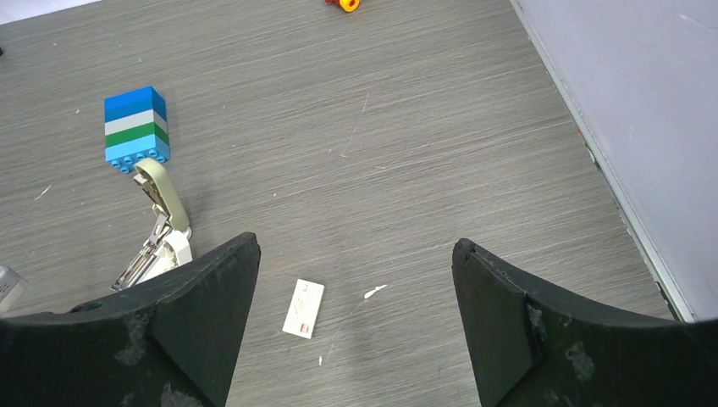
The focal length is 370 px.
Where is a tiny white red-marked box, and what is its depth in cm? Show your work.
Location: (302, 313)
Edges: (296, 335), (311, 282)
Size in the image = √((311 − 296)² + (335 − 282)²) = 55 px
Real size ≈ 5.4 cm
Depth = focal length × real size / size in the image = 370 × 5.4 / 55 = 36.3 cm
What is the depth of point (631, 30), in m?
0.376
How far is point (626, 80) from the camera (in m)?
0.399
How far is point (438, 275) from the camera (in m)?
0.393
